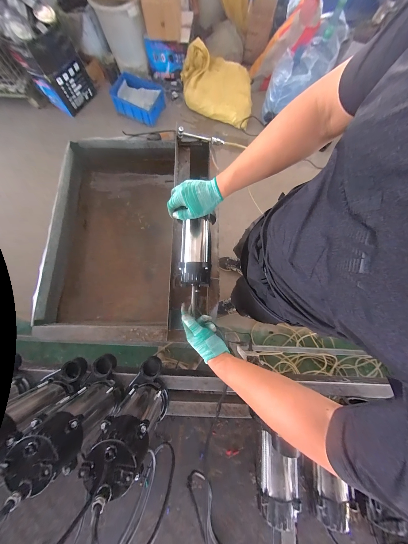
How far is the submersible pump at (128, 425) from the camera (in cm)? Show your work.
Endpoints: (161, 361), (92, 504)
Physical span ≈ 35.6 cm
Span in the image = √((161 − 92)² + (504 − 361)²) = 159 px
Focal length ≈ 180 px
Depth = focal length × physical span ÷ span in the image = 180 × 35.6 ÷ 159 = 40.3 cm
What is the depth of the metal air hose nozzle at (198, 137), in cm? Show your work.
Endpoints: (176, 129), (224, 144)
Physical span ≈ 18.4 cm
Span in the image = √((224 − 176)² + (144 − 129)²) = 50 px
Depth = focal length × physical span ÷ span in the image = 180 × 18.4 ÷ 50 = 66.2 cm
